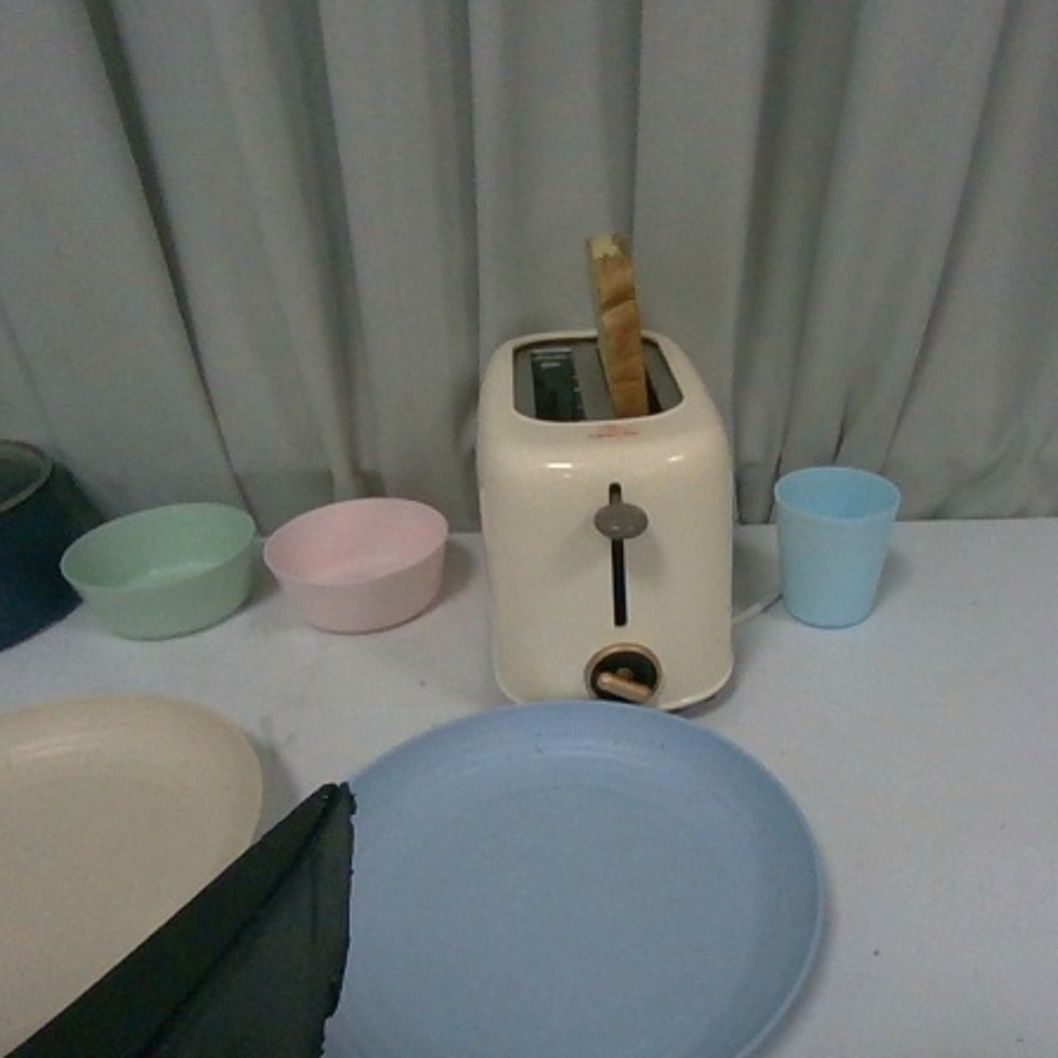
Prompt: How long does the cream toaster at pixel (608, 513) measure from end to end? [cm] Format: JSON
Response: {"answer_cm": 17.9}

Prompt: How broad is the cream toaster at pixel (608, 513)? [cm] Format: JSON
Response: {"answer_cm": 12.6}

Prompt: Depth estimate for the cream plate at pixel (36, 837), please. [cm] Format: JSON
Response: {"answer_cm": 44.3}

